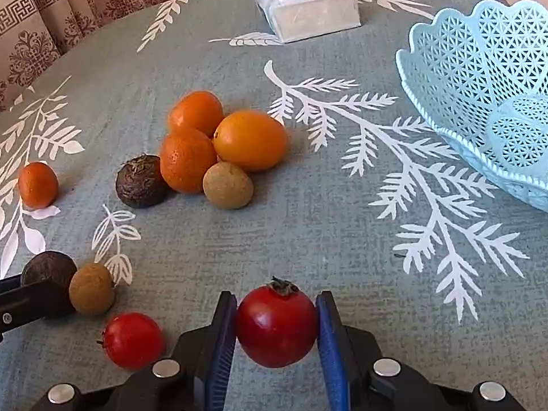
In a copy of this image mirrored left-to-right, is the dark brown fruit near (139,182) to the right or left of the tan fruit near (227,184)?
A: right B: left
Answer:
A: right
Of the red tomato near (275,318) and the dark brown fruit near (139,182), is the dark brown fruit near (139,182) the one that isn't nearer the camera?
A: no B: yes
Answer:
B: yes
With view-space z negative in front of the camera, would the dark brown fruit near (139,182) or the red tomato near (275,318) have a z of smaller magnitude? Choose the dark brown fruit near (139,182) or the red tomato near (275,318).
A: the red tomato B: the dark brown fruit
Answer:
A: the red tomato
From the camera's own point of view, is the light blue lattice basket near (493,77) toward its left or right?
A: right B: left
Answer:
A: right
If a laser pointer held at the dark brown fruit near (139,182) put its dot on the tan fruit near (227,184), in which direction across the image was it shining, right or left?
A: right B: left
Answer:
A: right
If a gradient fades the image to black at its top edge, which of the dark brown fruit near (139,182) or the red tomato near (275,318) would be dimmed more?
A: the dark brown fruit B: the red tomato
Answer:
A: the dark brown fruit
